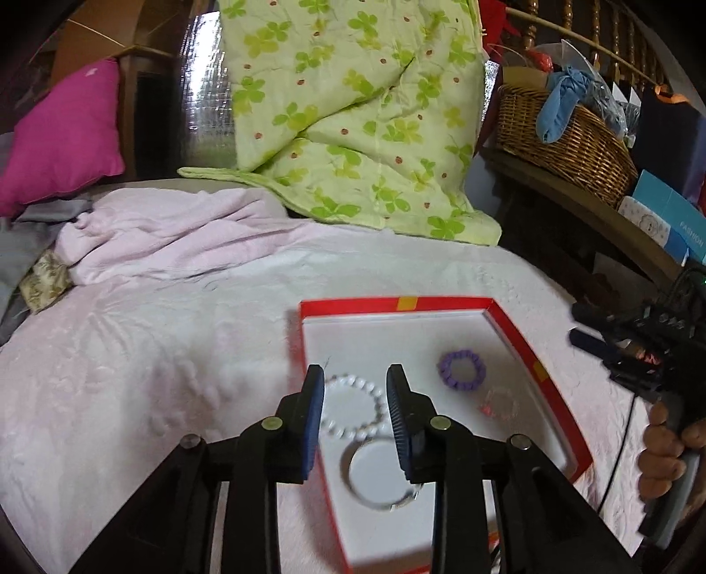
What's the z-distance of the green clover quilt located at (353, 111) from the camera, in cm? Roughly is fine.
62

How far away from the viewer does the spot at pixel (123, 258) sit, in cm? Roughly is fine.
30

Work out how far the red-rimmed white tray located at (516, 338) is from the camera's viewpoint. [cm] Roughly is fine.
30

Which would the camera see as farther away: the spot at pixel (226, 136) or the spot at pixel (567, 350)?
spot at pixel (226, 136)

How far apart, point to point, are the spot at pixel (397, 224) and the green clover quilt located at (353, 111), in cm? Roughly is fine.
38

